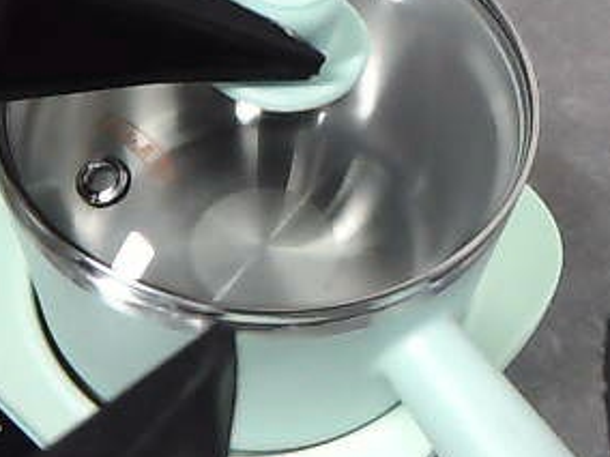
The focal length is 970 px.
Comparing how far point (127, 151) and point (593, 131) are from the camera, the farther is point (593, 131).
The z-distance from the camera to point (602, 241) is 43.2 cm.
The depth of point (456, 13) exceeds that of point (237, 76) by 6.1 cm.
